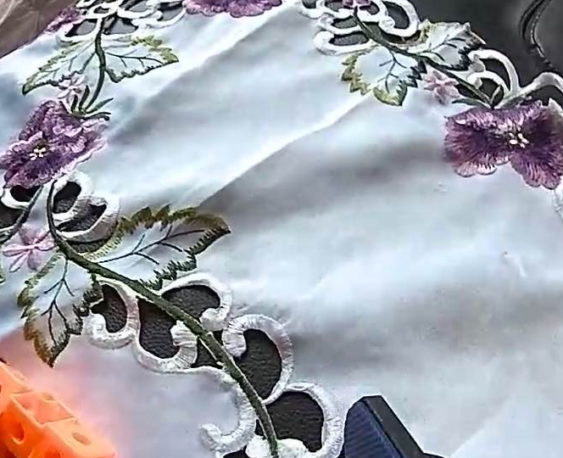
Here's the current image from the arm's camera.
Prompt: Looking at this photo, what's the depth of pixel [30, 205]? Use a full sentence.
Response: The image puts pixel [30, 205] at a depth of 23.5 cm.

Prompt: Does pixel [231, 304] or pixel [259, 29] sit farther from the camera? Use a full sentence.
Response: Comparing how far pixel [231, 304] and pixel [259, 29] are from the camera, the farther is pixel [259, 29].

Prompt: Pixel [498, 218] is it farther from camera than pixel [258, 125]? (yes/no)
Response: no

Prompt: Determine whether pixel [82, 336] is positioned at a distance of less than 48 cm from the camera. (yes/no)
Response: yes

